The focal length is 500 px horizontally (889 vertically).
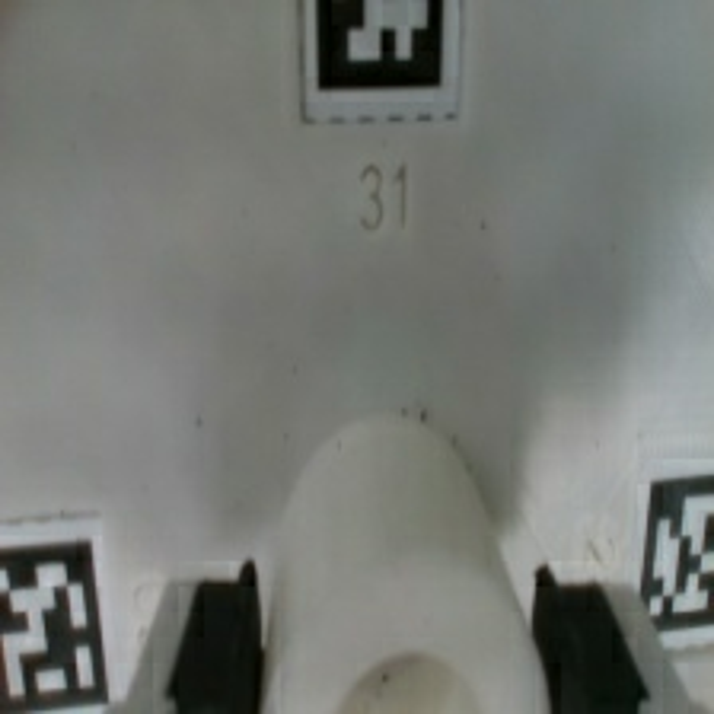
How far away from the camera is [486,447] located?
95 millimetres

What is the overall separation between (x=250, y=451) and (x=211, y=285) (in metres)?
0.018

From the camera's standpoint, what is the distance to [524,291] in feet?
0.295

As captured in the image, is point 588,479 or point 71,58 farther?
point 588,479

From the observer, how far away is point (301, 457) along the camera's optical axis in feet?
0.298

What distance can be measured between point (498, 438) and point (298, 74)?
51 millimetres

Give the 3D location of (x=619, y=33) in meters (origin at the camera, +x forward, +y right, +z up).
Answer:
(0.083, 0.042, 0.029)

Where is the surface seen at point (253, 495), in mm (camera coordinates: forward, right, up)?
(91, -20, -15)

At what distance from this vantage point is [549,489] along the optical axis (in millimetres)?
97

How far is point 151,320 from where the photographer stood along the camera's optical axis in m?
0.084

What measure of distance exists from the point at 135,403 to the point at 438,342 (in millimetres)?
53

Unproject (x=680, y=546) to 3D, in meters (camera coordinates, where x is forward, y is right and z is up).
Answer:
(0.102, 0.065, -0.022)

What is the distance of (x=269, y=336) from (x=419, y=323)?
0.026 meters

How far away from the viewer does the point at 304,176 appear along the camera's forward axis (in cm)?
8.2

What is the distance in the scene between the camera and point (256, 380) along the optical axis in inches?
3.45

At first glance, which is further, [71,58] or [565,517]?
[565,517]

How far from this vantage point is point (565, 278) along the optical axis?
3.55 inches

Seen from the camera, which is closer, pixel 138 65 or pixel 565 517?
pixel 138 65

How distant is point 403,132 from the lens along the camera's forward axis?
0.083 meters

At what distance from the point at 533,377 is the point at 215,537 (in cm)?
6.1

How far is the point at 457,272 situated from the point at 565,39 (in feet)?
0.089
